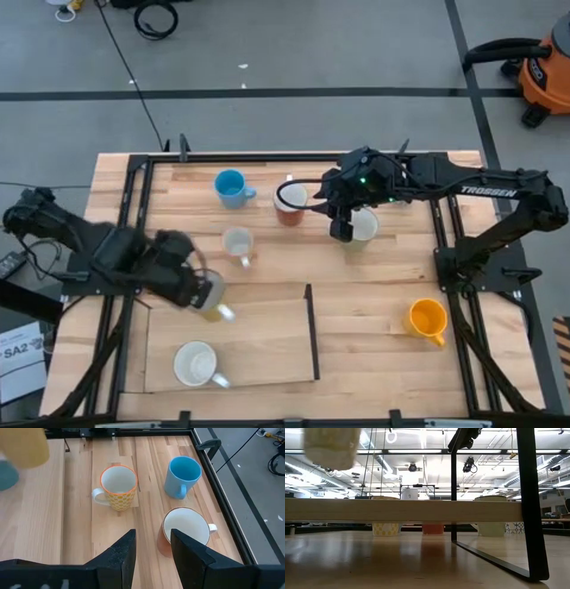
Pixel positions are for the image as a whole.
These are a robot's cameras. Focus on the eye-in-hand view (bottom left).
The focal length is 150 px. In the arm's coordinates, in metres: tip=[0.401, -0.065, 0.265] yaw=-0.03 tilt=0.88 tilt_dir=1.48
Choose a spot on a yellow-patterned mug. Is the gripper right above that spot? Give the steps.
Yellow-patterned mug: at (118, 486)
Spot straight below the gripper: (138, 573)
Error right in the picture ~ -0.061 m
Error up in the picture ~ 0.207 m
Picture right, in the arm's axes = (cos(yaw), sin(yaw)) = (cos(-0.03), sin(-0.03)) = (1.000, -0.030)
Picture up, in the arm's axes = (-sin(yaw), cos(yaw)) = (0.030, 1.000)
Move = error right * picture right + error up * picture up = -0.061 * (1.000, -0.030) + 0.207 * (0.030, 1.000) = (-0.055, 0.209) m
Goal = tip + move = (0.401, -0.065) + (-0.055, 0.209) = (0.346, 0.144) m
Distance to move = sqrt((-0.055)**2 + 0.209**2) = 0.216 m
Lined up (within 0.02 m)? 0.216 >= 0.02, so no
